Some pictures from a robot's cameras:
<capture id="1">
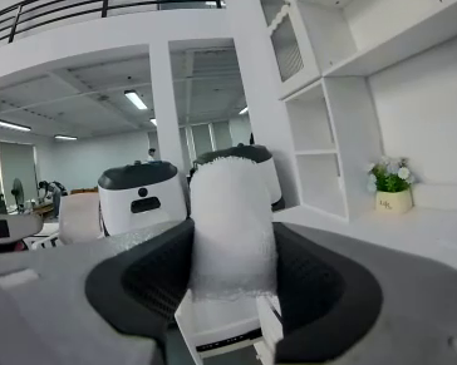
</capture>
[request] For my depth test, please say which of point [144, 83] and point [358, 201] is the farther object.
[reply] Point [144, 83]
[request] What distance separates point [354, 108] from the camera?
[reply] Approx. 0.552 meters
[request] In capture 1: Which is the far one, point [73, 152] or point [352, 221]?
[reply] Point [73, 152]
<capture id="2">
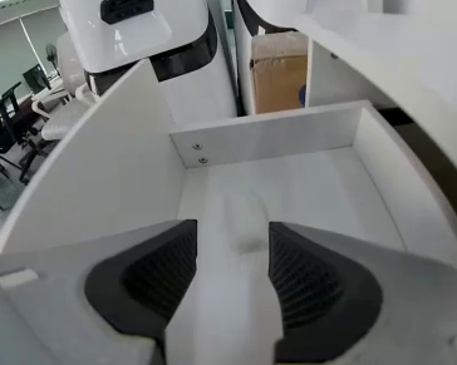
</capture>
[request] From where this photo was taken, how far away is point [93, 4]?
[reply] Approx. 0.327 meters
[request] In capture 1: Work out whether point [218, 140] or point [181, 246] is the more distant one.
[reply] Point [218, 140]
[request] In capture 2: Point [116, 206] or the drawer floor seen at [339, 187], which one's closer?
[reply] Point [116, 206]
